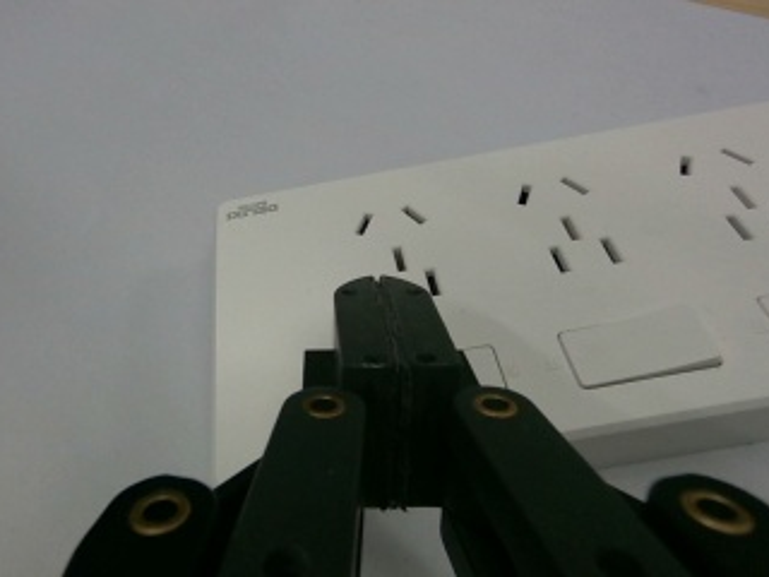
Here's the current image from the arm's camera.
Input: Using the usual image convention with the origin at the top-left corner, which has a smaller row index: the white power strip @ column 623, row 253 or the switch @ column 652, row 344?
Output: the white power strip
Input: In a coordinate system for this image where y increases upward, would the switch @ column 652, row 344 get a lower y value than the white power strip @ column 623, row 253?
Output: yes
